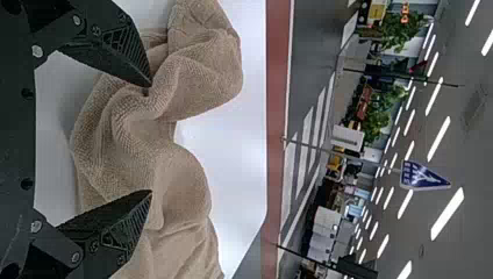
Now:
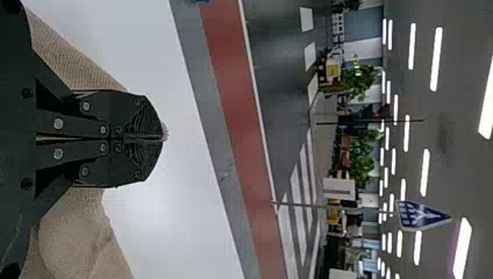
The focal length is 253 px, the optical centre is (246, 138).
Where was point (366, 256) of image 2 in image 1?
[354, 202]
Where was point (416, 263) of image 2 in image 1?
[399, 216]
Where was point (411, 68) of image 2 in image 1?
[467, 24]
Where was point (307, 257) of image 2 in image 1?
[301, 193]
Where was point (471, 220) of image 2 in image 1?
[465, 190]
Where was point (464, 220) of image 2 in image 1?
[460, 189]
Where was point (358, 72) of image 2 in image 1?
[405, 19]
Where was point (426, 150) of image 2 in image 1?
[448, 118]
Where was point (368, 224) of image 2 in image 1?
[363, 176]
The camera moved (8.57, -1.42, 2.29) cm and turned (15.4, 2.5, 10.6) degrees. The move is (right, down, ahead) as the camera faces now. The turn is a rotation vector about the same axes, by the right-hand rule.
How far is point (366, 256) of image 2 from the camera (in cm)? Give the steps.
In image 1: (354, 202)
Lens distortion: small
Without the rotation = (354, 202) rotated by (-15.4, -2.5, -10.6) degrees = (368, 256)
Parallax in x = 368 − 366 = 2 px, too small to triangulate
Depth ≈ 1041.5 cm
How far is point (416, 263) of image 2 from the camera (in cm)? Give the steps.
In image 1: (399, 216)
Lens distortion: small
Without the rotation = (399, 216) rotated by (-15.4, -2.5, -10.6) degrees = (419, 262)
Parallax in x = 419 − 416 = 3 px, too small to triangulate
Depth ≈ 641.1 cm
